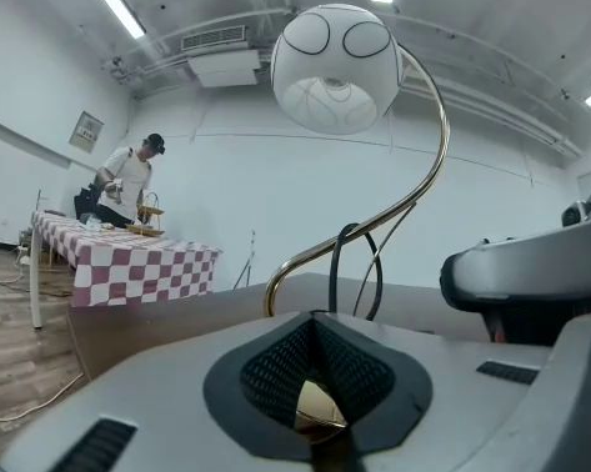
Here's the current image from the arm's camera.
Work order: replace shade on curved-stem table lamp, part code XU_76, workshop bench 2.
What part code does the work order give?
XU_76
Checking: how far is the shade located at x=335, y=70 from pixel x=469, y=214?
~252 cm.
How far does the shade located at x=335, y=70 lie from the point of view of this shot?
~10 cm.
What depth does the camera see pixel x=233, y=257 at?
~203 cm.
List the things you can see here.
A lamp, a gripper, a black cable, a table with a checkered cloth, a person in a cap, a framed picture on the wall and ceiling lights.
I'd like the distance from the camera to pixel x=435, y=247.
~172 cm.
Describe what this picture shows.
A gripper is at the base of a lamp with a curved gold stem and a white shade, while a person in a cap stands behind a table with a checkered cloth in a white-walled room.
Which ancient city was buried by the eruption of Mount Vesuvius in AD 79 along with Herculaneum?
Pompeii was buried by that eruption.
